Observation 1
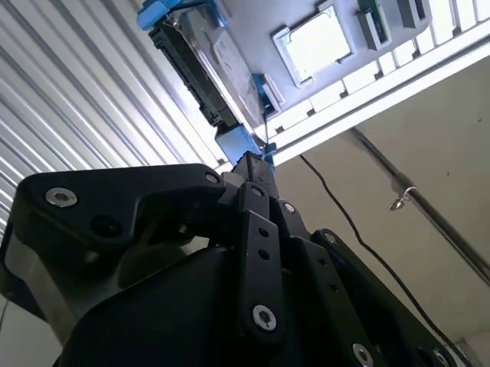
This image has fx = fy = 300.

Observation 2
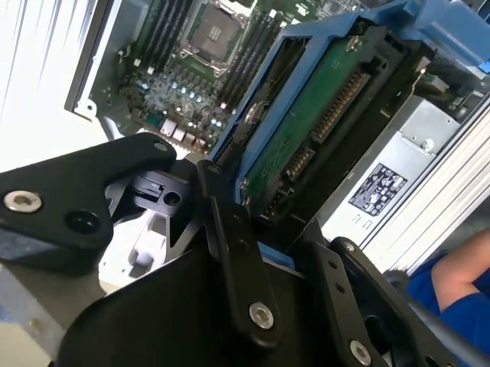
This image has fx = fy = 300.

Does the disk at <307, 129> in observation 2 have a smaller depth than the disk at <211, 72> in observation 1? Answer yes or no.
Yes

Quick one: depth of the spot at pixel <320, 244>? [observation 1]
4.4 inches

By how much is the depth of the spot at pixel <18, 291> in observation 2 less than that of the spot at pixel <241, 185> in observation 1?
2.5 inches

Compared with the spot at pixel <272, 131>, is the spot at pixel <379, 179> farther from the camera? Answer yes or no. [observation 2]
Yes

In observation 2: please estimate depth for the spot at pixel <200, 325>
2.6 inches

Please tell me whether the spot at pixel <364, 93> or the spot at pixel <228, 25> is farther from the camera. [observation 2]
The spot at pixel <228, 25>

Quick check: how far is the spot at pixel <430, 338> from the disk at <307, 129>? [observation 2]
3.0 inches

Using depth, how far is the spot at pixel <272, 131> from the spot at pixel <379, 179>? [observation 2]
11.9 inches

